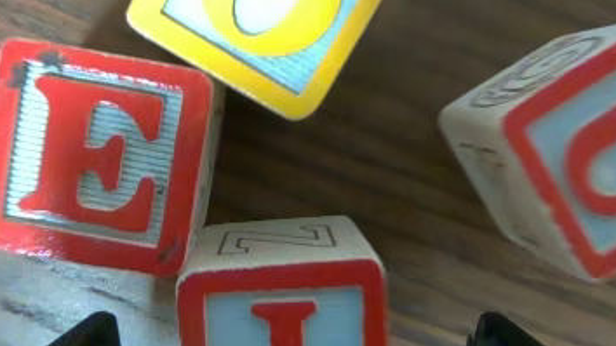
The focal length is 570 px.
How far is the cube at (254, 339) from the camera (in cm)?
8.4
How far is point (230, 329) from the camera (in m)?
0.081
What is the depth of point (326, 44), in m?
0.079
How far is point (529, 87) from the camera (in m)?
0.084
